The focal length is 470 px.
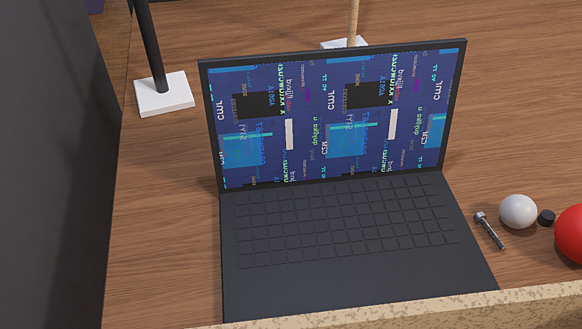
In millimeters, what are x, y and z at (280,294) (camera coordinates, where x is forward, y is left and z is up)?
(510, 12, -142)

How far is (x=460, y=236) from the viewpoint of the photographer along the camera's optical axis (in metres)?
0.562

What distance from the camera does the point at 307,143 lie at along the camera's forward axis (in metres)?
0.584

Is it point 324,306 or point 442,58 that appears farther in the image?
point 442,58

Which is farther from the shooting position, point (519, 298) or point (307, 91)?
point (307, 91)

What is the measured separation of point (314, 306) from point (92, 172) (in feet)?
1.923

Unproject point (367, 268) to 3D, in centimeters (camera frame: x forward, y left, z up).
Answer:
(53.2, -8.7, -11.9)

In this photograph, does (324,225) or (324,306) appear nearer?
(324,306)

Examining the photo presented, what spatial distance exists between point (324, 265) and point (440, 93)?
250mm

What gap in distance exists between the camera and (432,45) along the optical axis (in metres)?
0.528

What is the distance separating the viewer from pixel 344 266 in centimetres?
53.4

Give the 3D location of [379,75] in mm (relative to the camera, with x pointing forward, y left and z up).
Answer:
(541, -102, 104)

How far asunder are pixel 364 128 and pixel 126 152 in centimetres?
35.2

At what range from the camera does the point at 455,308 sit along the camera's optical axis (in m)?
0.380

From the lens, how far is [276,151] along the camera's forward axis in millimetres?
585

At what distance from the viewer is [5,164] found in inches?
21.97

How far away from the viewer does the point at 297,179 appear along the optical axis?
61.6 centimetres

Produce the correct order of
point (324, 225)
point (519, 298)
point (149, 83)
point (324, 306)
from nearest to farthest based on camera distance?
point (519, 298) < point (324, 306) < point (324, 225) < point (149, 83)

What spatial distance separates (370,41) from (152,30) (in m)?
0.417

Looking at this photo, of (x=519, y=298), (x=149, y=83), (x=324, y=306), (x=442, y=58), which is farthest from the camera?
(x=149, y=83)

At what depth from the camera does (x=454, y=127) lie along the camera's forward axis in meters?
0.719

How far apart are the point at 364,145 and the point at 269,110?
0.134 meters

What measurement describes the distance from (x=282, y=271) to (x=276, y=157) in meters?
0.143
